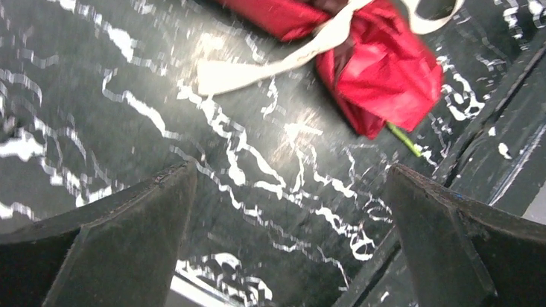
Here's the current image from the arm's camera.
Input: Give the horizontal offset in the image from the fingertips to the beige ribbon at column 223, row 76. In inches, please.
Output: Left: 2.7in
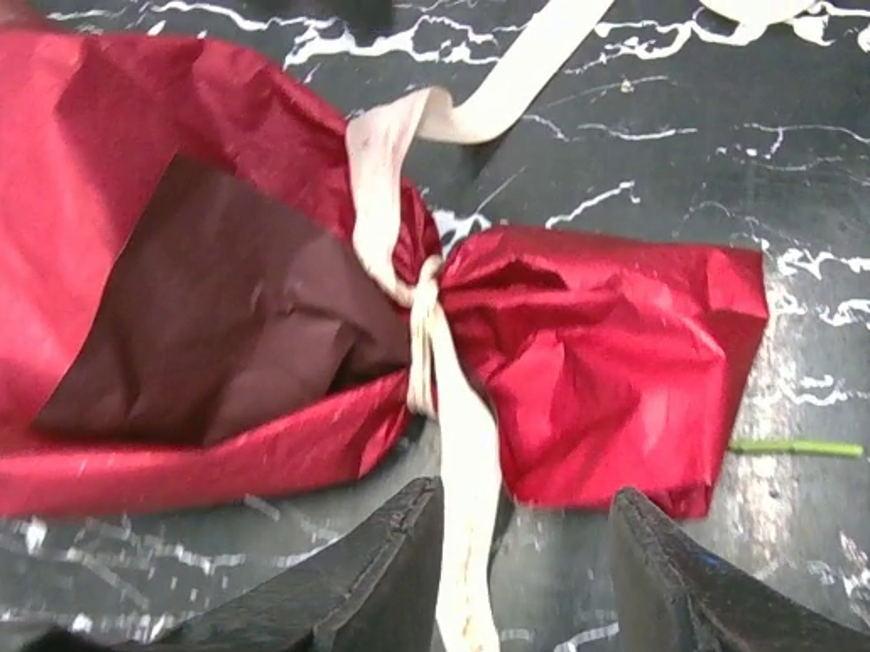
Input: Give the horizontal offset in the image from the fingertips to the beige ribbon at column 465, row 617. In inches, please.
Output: Left: 1.0in
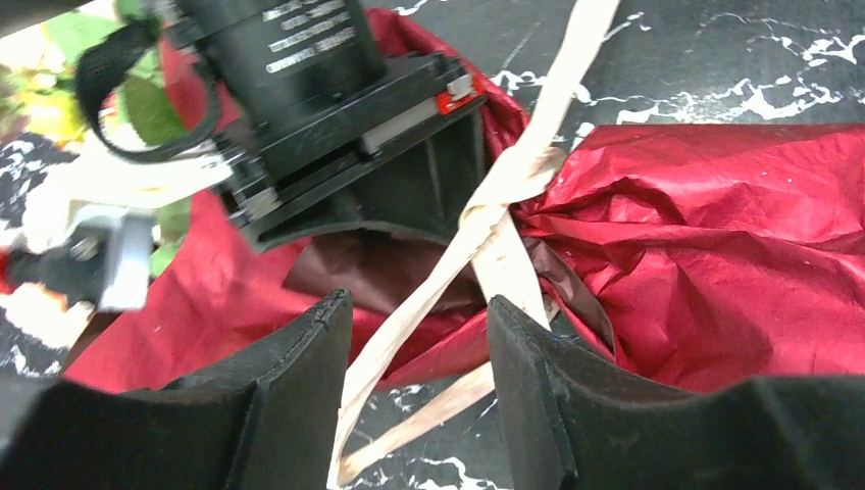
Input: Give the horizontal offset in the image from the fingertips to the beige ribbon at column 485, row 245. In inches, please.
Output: Right: 1.1in
